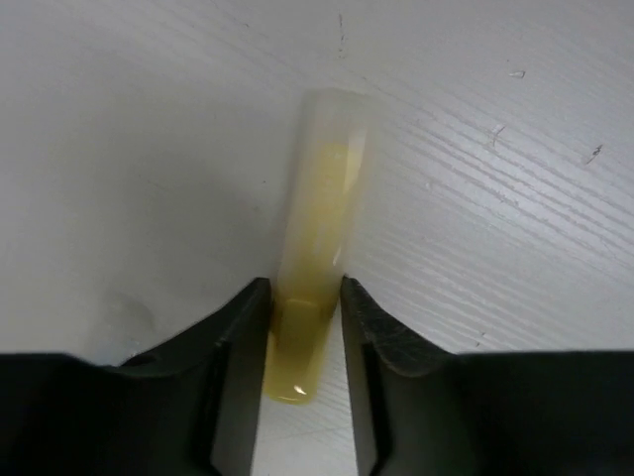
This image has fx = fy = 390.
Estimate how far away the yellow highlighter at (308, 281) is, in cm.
14.6
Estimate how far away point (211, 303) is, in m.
0.156
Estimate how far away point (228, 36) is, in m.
0.137
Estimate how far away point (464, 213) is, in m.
0.143
